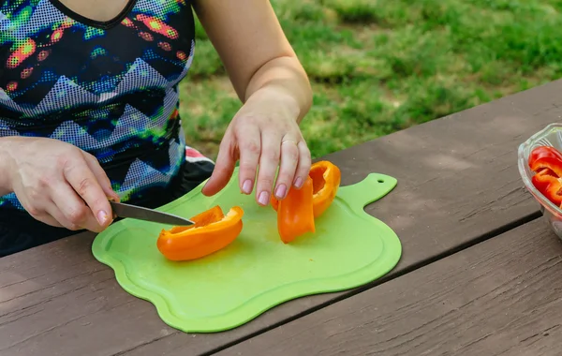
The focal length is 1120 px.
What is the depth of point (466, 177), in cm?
126.6
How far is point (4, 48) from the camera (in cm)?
124.9
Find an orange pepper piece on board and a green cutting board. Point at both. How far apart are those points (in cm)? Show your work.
Orange pepper piece on board: at (201, 234), depth ≈ 113.2 cm
Green cutting board: at (252, 258), depth ≈ 114.1 cm
Offset in the image plane ≈ 5.6 cm
Depth offset = 114.1 − 113.2 = 0.9 cm
Straight-line distance = √(offset in the image plane² + depth offset²) = √(5.6² + 0.9²) = 5.7 cm
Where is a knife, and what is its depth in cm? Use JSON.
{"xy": [147, 215], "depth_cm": 113.7}
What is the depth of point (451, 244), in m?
1.146
